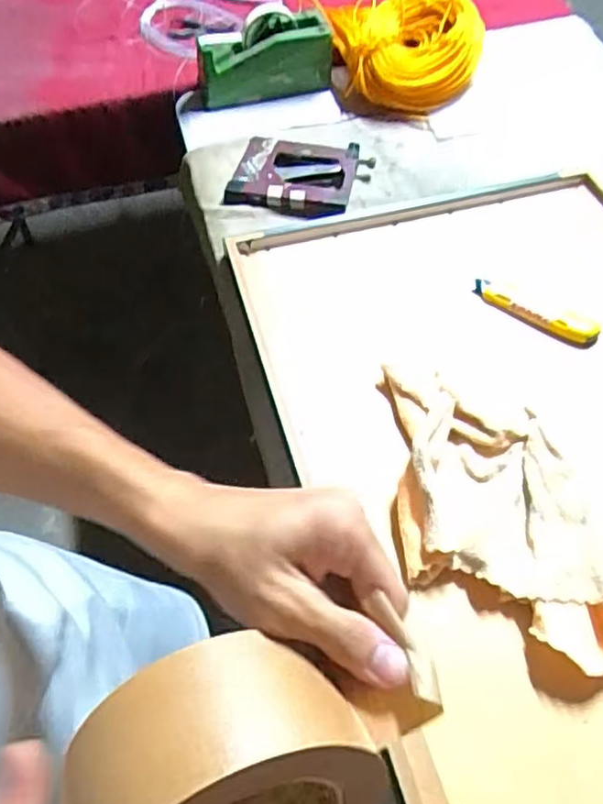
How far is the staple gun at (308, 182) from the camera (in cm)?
90.0
